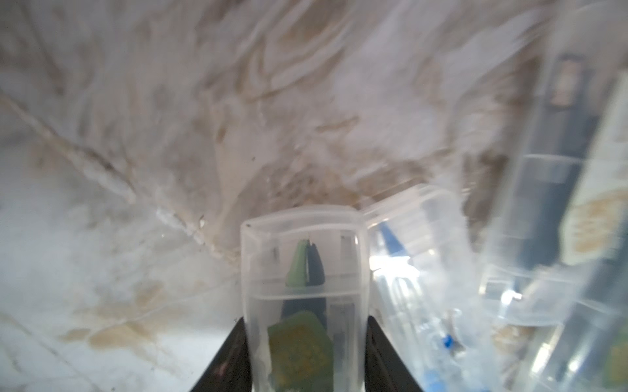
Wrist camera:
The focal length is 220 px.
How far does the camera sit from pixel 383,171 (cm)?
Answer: Somewhere near 9.5 centimeters.
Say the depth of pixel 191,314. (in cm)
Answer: About 10.6 centimeters from the camera.
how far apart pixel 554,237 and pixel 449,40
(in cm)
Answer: 8.5 centimeters
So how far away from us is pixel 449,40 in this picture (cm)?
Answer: 8.5 centimeters or so.
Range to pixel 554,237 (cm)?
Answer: Its depth is about 8.9 centimeters.
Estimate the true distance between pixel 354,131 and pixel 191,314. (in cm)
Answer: That's roughly 10.9 centimeters.
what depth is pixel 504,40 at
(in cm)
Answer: The depth is 8.6 centimeters.
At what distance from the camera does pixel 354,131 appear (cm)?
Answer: Roughly 9.1 centimeters from the viewpoint.
